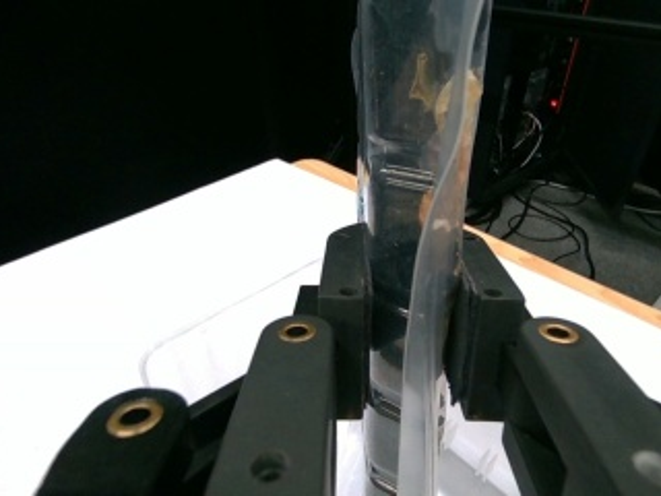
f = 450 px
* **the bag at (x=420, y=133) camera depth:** 75 mm
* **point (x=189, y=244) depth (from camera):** 422 mm
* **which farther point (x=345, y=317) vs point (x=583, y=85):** point (x=583, y=85)
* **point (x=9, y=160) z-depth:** 874 mm
